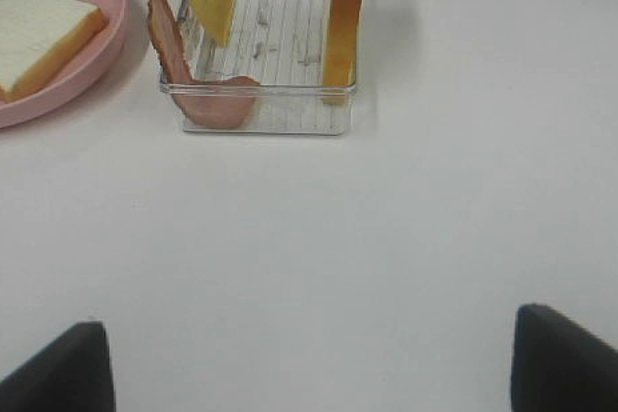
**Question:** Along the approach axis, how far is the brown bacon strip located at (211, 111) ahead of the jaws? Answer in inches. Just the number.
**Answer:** 13.7

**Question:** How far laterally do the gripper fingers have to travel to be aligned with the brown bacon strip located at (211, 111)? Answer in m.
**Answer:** 0.055 left

